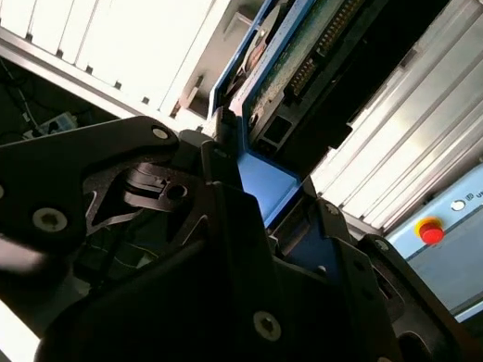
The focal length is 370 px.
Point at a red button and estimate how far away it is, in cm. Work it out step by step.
Position in the image: (432, 234)
Endpoints: (419, 233), (443, 233)
Size in pixels = 443 − 419 = 24 px
Real size ≈ 3.0 cm
Distance from the camera = focal length × real size ÷ size in pixels = 370 × 3.0 ÷ 24 = 46.2 cm
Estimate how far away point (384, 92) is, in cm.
45.7
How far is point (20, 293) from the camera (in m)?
0.065
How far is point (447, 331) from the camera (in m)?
0.095
